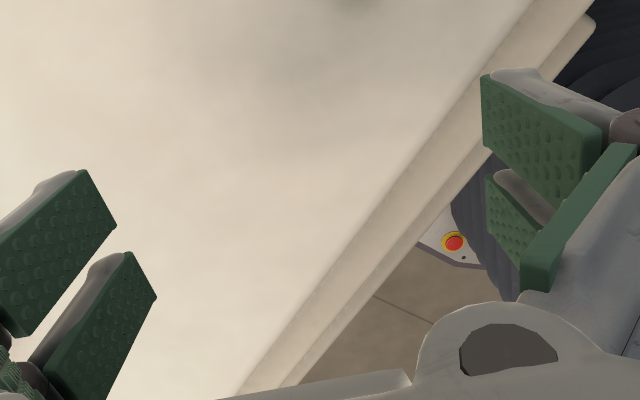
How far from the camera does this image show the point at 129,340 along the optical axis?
124 millimetres

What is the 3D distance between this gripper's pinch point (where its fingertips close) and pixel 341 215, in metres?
0.103

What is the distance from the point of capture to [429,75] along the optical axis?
0.644 ft

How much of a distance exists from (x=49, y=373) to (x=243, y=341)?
18.2 cm

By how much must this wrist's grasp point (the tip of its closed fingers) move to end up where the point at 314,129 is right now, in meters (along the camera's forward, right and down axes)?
(0.078, 0.004, -0.035)

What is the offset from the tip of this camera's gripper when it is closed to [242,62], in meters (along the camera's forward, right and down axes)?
(0.062, -0.028, -0.062)

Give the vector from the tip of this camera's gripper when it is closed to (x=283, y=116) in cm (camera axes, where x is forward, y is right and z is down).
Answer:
(7.4, -1.1, -4.0)

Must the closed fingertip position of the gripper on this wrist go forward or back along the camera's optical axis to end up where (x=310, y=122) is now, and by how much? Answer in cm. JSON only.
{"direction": "forward", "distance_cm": 7.6}

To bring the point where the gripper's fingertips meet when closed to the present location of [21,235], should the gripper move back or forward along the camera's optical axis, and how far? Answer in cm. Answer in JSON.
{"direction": "back", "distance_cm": 3.4}

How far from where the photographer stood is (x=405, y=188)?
28.0 centimetres

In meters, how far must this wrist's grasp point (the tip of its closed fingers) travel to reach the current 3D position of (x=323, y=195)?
0.095

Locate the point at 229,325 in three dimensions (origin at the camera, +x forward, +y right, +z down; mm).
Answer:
(265, -57, 79)

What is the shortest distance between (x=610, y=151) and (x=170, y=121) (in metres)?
0.183

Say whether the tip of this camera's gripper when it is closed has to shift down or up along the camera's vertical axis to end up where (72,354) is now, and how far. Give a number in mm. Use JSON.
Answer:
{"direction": "down", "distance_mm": 38}

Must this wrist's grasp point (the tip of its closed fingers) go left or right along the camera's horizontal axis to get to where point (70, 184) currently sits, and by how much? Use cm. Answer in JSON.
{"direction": "left", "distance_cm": 6.1}

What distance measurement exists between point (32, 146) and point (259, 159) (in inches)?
4.34

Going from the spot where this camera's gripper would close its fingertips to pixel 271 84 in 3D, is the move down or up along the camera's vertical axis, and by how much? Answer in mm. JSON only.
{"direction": "up", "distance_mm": 54}

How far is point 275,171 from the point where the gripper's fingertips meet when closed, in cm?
9.0

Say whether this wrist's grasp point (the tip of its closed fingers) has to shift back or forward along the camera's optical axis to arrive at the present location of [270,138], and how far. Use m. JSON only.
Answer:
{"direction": "forward", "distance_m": 0.079}

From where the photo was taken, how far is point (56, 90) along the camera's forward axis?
194 mm
